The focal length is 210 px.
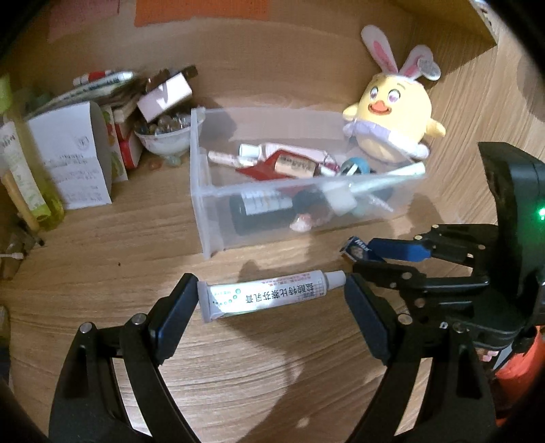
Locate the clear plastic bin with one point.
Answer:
[212, 218]

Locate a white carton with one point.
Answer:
(75,161)

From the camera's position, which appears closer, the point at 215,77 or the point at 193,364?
the point at 193,364

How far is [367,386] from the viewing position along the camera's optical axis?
0.11 m

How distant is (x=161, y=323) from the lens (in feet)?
0.22

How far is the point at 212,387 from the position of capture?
10.8 centimetres

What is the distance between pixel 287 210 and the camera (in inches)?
6.73

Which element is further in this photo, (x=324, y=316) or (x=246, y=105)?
(x=246, y=105)

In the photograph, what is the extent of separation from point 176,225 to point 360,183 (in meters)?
0.18

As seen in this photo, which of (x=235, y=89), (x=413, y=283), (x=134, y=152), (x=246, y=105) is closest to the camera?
(x=413, y=283)

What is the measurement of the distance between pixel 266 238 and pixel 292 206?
0.05 m

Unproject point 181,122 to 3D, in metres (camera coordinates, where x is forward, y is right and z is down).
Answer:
(0.238, -0.121, -0.130)

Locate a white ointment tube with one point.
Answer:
(268, 300)

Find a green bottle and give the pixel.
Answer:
[20, 177]

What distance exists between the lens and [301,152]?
0.981 feet

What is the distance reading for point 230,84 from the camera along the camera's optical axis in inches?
11.47

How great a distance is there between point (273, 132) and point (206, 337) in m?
0.26

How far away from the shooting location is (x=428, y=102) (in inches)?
9.79

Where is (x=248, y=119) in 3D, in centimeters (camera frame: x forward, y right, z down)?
(25.0, -3.1, -13.2)

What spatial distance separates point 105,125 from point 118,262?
0.532ft

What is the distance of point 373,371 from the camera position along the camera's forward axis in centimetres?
12.3
